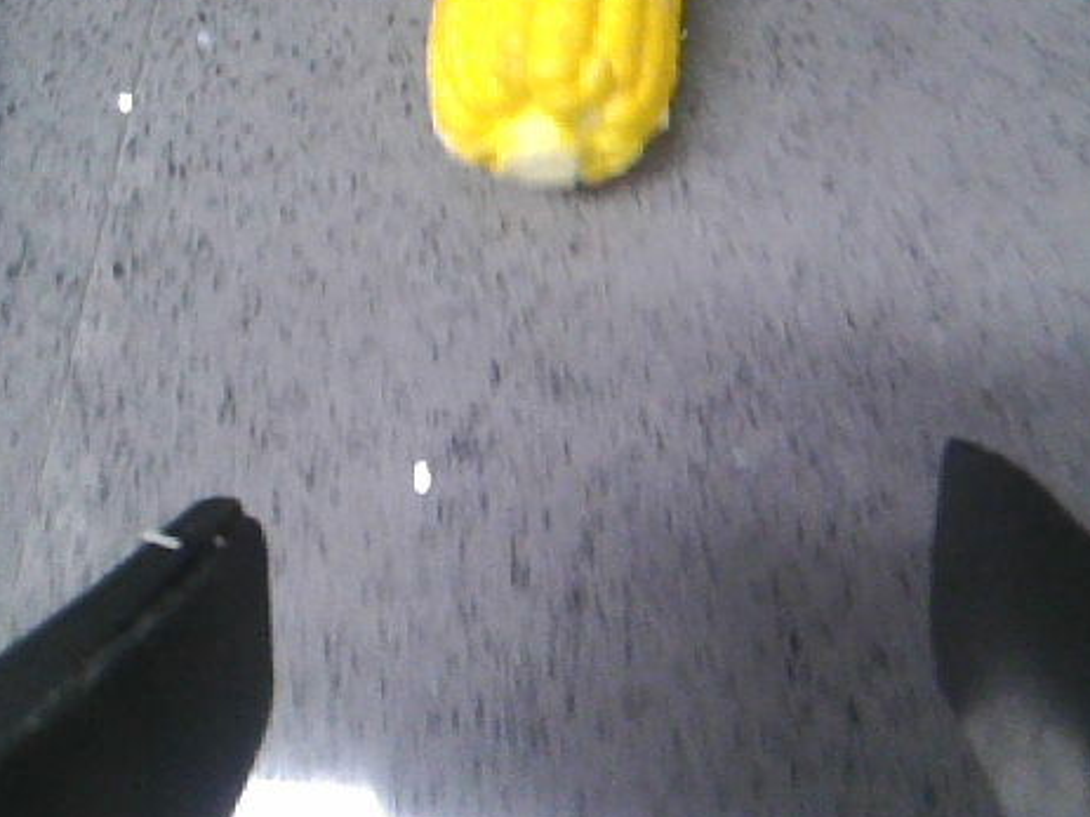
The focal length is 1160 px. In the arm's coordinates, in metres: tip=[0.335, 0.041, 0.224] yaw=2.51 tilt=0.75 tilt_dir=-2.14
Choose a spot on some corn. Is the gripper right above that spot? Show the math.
Corn: at (559, 1)
Spot straight below the gripper: (648, 649)
Offset right in the image: about -0.010 m
Offset up in the image: about 0.107 m
Image right, in the arm's axes = (cos(yaw), sin(yaw)) = (cos(2.51), sin(2.51)) = (-0.807, 0.590)
Image up, in the arm's axes = (-sin(yaw), cos(yaw)) = (-0.590, -0.807)
Move = offset right * image right + offset up * image up = -0.010 * (-0.807, 0.590) + 0.107 * (-0.590, -0.807) = (-0.055, -0.092) m
Goal = tip + move = (0.335, 0.041) + (-0.055, -0.092) = (0.280, -0.051) m
Length of the move = sqrt((-0.055)^2 + (-0.092)^2) = 0.107 m
Lined up (within 0.02 m)? 0.107 >= 0.02, so no
